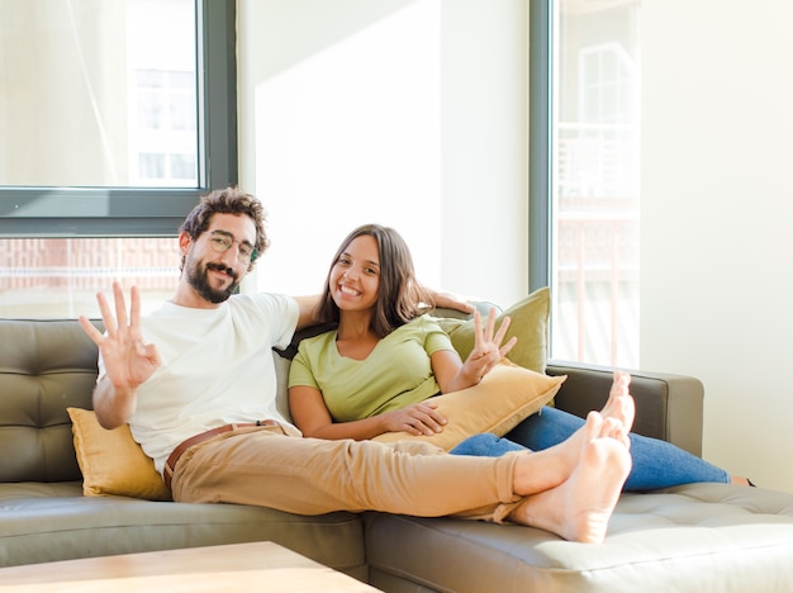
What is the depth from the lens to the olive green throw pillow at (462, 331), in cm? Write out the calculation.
Edge pixels: (438, 322), (548, 322)
True size parallel to the image plane ≈ 30.1 cm
Size in the image = 548 - 438 = 110 px
Focal length ≈ 1090 px
Depth = focal length × true size / size in the image = 1090 × 30.1 / 110 = 298.3 cm
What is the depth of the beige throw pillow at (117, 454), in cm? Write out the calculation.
Edge pixels: (66, 408), (169, 499)
True size parallel to the image plane ≈ 32.2 cm
Size in the image = √((169 - 66)² + (499 - 408)²) = 137 px
Depth = focal length × true size / size in the image = 1090 × 32.2 / 137 = 256.2 cm
